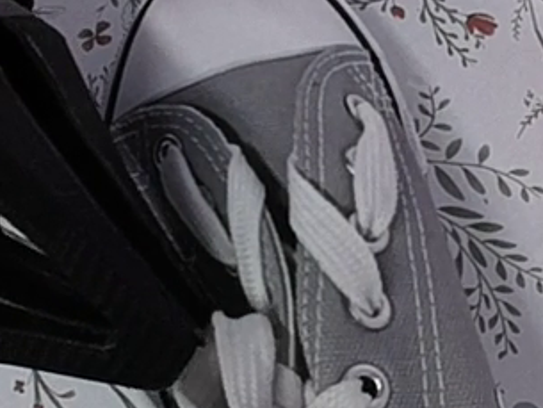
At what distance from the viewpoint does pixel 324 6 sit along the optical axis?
0.161 meters

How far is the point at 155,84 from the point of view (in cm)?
15.5

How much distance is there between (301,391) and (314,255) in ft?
0.084

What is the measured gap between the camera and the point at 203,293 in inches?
4.93

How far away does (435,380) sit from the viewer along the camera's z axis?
0.345 feet

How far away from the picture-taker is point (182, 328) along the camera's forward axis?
0.381ft

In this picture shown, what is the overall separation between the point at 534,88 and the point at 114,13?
0.157 m

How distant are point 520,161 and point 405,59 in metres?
0.053

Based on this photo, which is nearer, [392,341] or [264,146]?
[392,341]

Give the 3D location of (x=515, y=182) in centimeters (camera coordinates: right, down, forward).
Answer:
(7.5, -0.8, 17.7)

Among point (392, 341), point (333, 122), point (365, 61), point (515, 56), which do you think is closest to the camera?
point (392, 341)

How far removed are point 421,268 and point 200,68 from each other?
7.5 centimetres

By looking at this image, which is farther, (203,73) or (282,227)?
(203,73)

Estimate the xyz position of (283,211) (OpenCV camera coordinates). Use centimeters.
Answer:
(0.3, 0.1, 12.5)

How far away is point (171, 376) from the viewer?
12.0 centimetres

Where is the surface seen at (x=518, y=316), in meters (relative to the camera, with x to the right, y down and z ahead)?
(0.070, 0.031, 0.160)

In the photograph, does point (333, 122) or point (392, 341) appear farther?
point (333, 122)

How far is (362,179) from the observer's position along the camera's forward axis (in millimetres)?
122

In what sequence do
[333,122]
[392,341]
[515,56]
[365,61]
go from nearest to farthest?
[392,341], [333,122], [365,61], [515,56]

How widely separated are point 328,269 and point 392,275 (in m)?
0.013

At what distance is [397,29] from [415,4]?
0.048ft

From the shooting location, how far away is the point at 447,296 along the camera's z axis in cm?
11.7

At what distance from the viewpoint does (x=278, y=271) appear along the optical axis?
121mm
